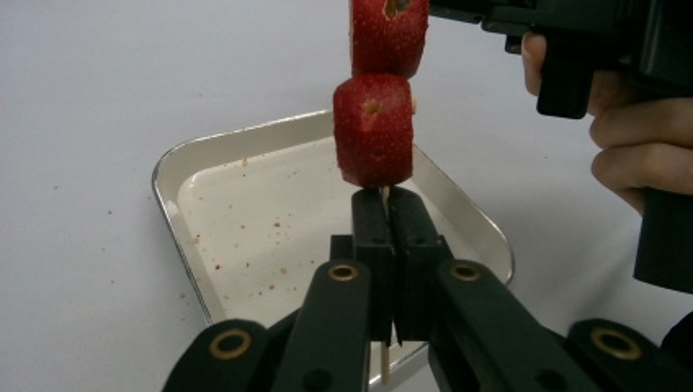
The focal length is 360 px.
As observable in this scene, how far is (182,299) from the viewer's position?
154 millimetres

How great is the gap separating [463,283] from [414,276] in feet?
0.04

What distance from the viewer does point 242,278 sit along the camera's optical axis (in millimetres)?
163

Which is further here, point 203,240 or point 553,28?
point 203,240

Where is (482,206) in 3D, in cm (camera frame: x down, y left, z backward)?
(0.7, -8.9, -23.3)

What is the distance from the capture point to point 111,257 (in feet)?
0.53

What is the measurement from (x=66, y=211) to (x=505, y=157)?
0.28m

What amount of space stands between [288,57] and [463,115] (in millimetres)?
160

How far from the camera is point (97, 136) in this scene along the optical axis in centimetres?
20.7

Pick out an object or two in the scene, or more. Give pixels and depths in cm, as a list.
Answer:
- metal tray (175, 167): 18.6 cm
- thin wooden skewer (384, 196): 9.8 cm

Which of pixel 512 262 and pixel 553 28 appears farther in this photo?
pixel 512 262

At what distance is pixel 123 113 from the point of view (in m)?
0.22

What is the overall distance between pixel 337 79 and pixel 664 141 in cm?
23.5

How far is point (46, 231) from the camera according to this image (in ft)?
0.53

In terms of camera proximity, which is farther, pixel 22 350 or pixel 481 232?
pixel 481 232

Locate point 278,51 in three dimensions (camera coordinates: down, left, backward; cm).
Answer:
(-12.8, 6.0, -31.3)

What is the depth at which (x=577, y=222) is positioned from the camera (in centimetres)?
24.0

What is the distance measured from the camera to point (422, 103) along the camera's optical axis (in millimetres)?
304
